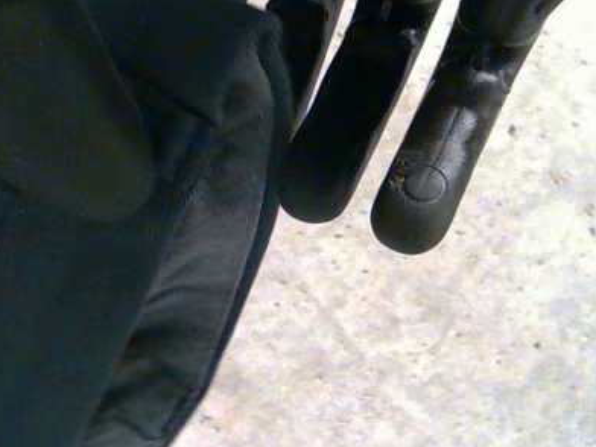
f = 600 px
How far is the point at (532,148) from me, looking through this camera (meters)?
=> 0.700 meters
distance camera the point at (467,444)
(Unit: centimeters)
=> 71.4 centimeters
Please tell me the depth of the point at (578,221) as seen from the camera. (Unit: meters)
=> 0.703 meters
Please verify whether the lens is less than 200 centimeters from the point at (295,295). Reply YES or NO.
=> YES
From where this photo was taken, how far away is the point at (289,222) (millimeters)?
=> 701 millimeters
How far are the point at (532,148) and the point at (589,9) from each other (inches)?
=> 6.2 inches
